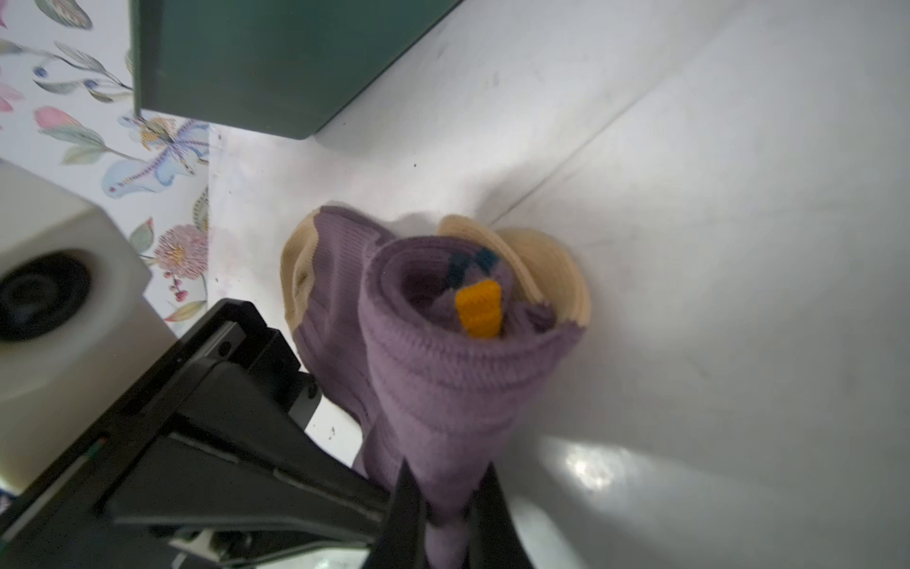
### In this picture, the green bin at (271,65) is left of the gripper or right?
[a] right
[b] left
b

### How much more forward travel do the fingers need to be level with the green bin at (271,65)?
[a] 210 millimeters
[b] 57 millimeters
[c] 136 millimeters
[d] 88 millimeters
d

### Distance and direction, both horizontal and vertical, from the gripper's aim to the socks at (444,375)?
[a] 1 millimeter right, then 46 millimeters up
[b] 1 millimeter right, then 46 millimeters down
a

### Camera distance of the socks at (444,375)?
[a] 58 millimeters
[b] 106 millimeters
a

